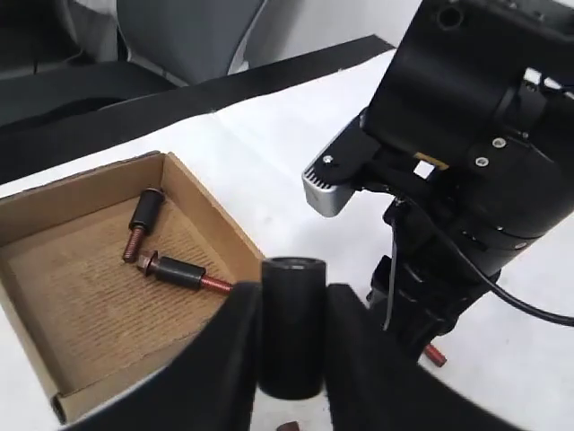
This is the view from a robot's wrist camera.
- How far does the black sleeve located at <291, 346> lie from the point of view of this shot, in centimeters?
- 10.6cm
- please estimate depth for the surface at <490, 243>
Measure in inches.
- 8.6in
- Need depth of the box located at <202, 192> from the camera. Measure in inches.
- 14.2in
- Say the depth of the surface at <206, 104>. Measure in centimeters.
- 52.1cm
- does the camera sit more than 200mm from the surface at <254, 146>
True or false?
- True
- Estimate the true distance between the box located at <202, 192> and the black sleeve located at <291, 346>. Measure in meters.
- 0.267m
